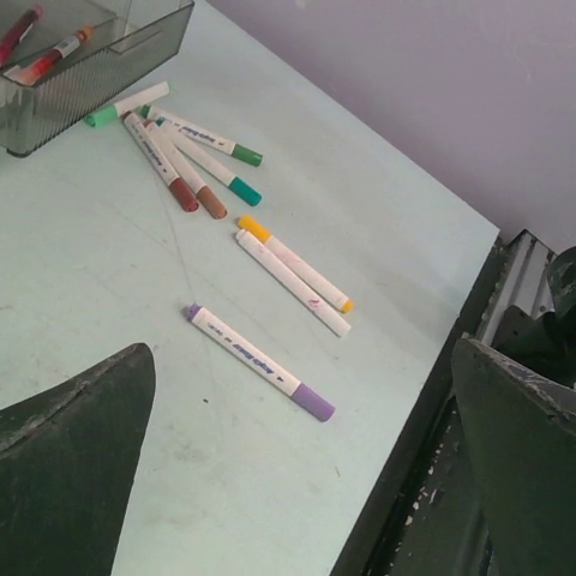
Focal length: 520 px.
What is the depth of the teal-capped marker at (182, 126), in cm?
49.2
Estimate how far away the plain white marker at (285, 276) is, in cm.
43.2
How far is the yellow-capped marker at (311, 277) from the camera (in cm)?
44.4
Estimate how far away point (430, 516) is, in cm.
34.3
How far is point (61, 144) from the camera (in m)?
0.414
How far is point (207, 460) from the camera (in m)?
0.300
